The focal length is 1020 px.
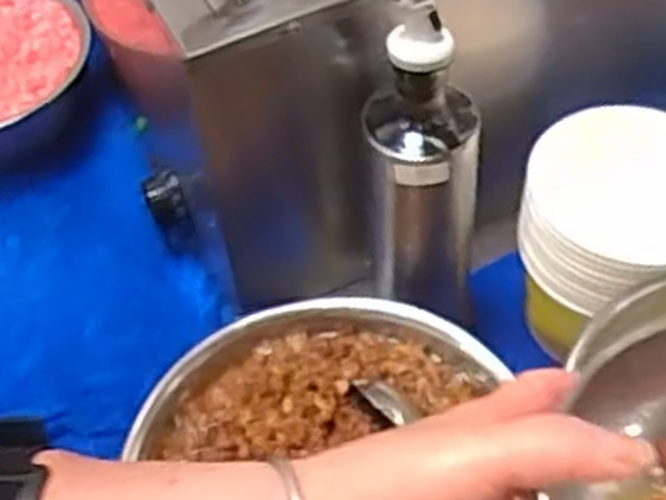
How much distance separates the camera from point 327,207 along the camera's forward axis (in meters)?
0.699

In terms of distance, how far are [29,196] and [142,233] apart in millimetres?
95

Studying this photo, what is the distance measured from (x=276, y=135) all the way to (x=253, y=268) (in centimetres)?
13.7

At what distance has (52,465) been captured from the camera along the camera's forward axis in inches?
14.40

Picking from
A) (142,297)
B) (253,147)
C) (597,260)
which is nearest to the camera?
(597,260)

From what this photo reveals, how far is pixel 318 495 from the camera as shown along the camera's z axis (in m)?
0.345

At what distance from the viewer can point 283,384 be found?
573mm

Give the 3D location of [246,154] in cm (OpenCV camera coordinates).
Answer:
(-5.7, -6.3, 67.0)

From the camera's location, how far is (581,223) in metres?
0.591

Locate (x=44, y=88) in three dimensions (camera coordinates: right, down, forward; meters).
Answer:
(-0.214, -0.119, 0.744)

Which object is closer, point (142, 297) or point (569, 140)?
point (569, 140)

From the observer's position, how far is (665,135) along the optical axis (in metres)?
0.606

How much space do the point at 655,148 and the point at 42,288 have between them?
433mm

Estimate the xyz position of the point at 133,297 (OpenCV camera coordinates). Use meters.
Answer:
(-0.144, 0.034, 0.739)

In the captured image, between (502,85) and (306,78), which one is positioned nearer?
(306,78)

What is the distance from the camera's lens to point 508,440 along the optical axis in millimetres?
335

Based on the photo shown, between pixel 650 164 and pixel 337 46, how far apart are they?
0.195 m

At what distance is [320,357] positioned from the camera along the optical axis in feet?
1.957

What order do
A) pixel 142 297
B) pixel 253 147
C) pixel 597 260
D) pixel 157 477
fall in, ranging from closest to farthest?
1. pixel 157 477
2. pixel 597 260
3. pixel 253 147
4. pixel 142 297

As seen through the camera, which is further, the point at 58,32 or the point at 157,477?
the point at 58,32

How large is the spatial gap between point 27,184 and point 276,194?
21.1 centimetres

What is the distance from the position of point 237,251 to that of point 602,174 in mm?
272

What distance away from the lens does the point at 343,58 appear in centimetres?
58.0
